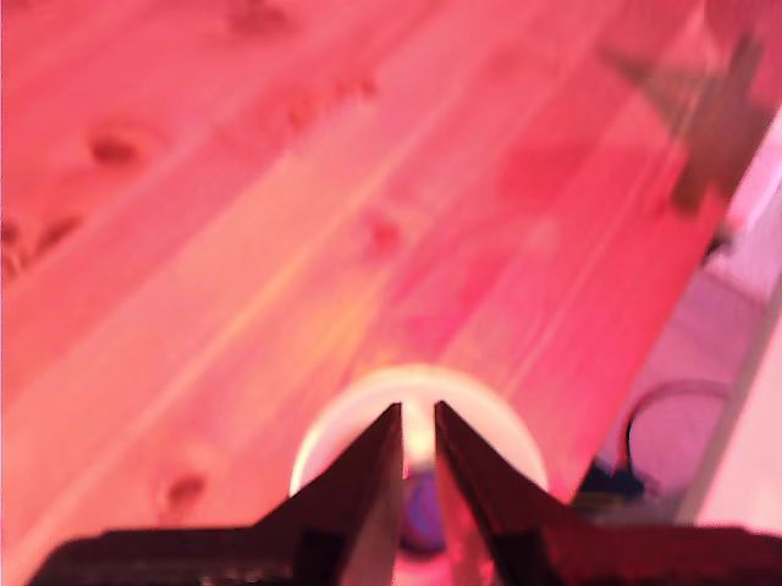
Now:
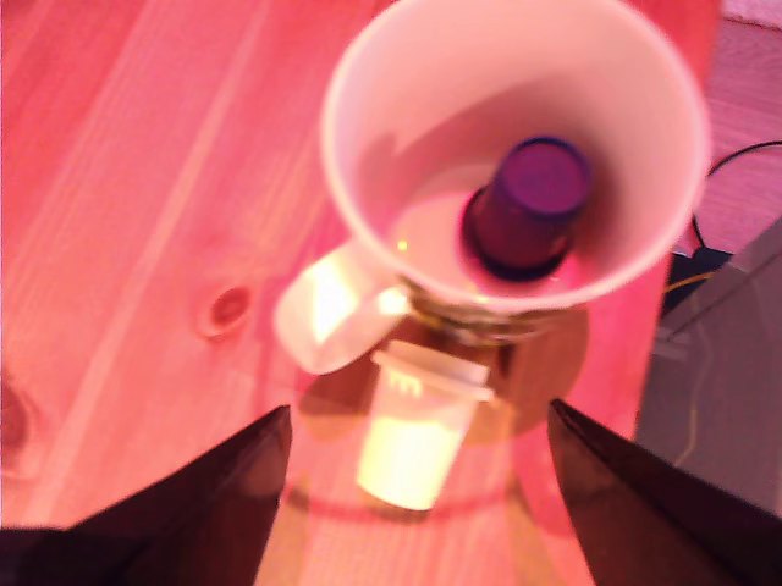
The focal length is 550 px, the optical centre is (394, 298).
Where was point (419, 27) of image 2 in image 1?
[391, 391]
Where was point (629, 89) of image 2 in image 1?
hidden
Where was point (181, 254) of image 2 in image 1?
[166, 430]
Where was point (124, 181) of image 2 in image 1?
[146, 352]
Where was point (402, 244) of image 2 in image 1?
hidden
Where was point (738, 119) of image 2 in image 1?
[691, 358]
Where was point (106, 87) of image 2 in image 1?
[163, 269]
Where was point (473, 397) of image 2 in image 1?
out of view
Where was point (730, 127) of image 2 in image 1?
[682, 363]
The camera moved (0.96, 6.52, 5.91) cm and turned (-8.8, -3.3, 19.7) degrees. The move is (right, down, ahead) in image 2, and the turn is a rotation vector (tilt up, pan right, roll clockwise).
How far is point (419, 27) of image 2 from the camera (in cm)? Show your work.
In image 1: (391, 391)
Lens distortion: small
Without the rotation = (391, 391) rotated by (8.8, 3.3, -19.7) degrees = (439, 298)
Shift in y = 298 − 27 = 271 px
Pixels from centre = 298 − 298 = 0 px
Depth = (focal length × move down − pixels from centre × move ahead) / shift = (550 × 6.52 − 0 × 5.91) / 271 = (3586 − 0) / 271 = 3586 / 271 = 13.2 cm
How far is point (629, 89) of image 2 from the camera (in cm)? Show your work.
In image 1: hidden, so can't triangulate
Depth by eye ≈ 13.4 cm
